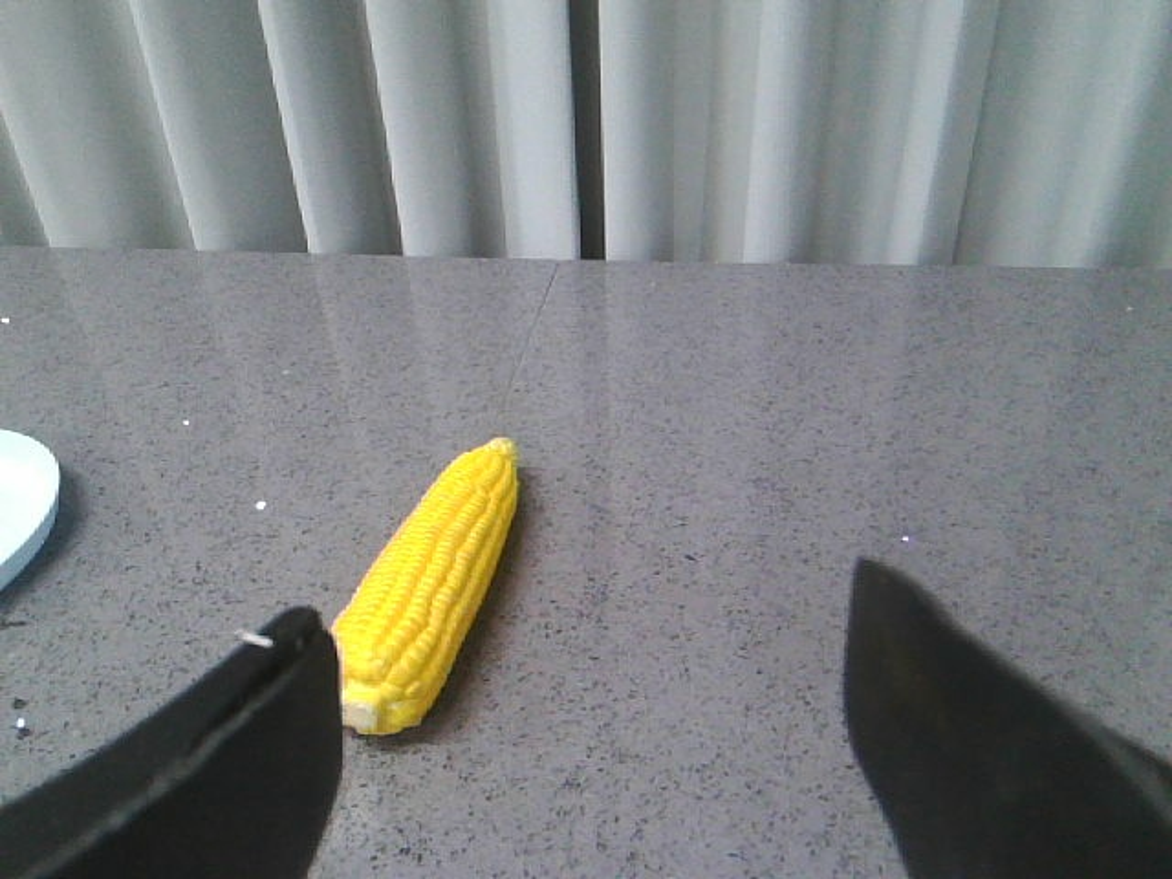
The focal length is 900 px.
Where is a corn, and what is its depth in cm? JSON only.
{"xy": [400, 630], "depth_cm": 34.4}
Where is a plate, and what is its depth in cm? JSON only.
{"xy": [30, 477], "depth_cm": 48.6}
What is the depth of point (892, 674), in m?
0.102
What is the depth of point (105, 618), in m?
0.417
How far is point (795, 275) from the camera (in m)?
0.717
